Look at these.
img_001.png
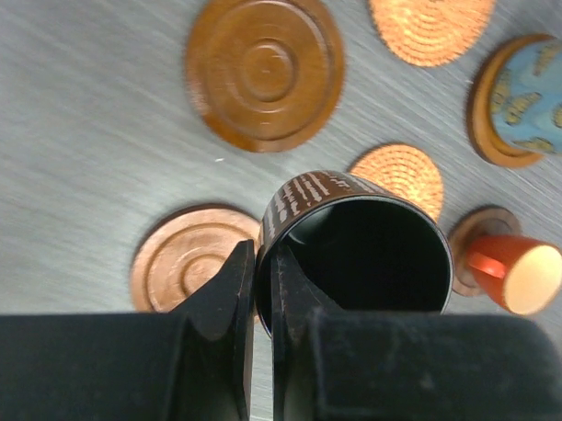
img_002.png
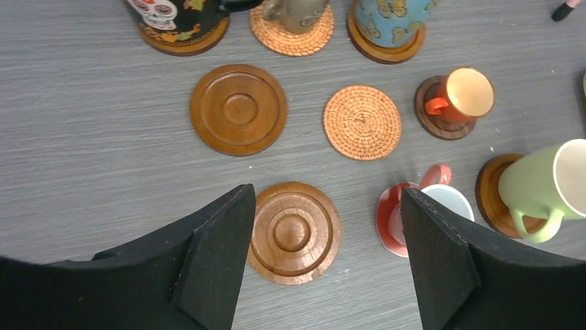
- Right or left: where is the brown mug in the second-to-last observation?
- Right
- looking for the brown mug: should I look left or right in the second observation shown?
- Right
